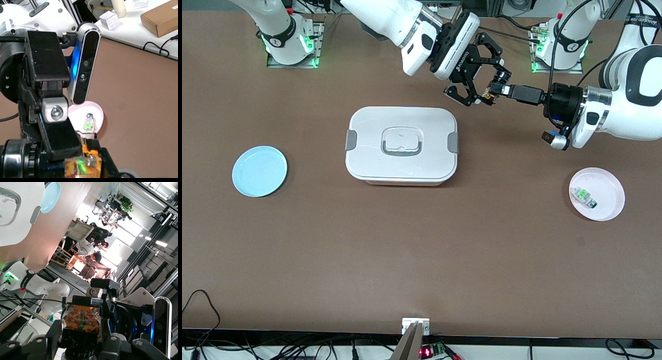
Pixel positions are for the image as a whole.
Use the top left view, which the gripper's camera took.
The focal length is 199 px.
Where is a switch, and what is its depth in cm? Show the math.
Position in the image: (82, 175)
Edges: (64, 169), (100, 170)
Size in the image = √((100 - 64)² + (170 - 169)²) = 36 px
Physical size ≈ 2.4 cm
Depth = focal length × physical size / size in the image = 199 × 2.4 / 36 = 13.3 cm
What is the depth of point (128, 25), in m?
1.145
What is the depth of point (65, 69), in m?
0.160
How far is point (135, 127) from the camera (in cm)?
65.9
